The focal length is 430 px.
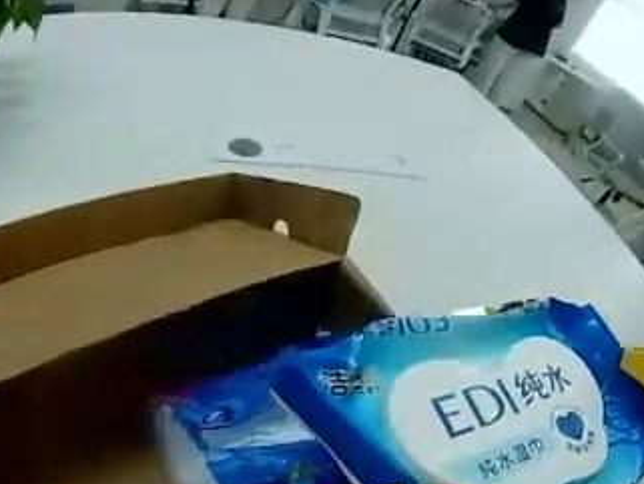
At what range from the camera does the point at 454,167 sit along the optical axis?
62.3cm

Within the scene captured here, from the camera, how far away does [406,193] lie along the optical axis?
1.701ft

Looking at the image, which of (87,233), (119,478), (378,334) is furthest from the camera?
(87,233)

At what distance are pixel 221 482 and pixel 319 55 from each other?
82.7 cm

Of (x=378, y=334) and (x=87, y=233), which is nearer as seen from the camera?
(x=378, y=334)

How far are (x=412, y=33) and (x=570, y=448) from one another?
335.4 cm

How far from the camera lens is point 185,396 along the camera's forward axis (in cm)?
20.8

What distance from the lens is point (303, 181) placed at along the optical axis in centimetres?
47.2

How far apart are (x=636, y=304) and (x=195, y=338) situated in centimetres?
63.3

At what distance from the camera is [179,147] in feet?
1.493

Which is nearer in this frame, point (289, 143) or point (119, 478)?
point (119, 478)

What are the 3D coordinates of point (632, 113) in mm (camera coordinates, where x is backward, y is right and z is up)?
(-2318, 2131, 1007)

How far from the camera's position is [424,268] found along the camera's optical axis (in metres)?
0.422

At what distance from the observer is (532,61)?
3040 millimetres

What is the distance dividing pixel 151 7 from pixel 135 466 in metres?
3.194

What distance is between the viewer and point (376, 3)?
2.345 m

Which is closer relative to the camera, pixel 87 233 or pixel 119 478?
pixel 119 478

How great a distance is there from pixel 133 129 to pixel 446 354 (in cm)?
45.1

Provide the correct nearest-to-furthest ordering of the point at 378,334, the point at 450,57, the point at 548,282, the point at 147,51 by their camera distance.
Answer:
the point at 378,334 → the point at 548,282 → the point at 147,51 → the point at 450,57

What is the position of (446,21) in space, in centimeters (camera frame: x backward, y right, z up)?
(-281.0, 84.5, 170.8)

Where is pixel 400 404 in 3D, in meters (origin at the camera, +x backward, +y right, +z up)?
(-0.132, 0.025, -0.054)

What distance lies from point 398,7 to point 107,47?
2.251 meters

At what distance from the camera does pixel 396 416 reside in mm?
127
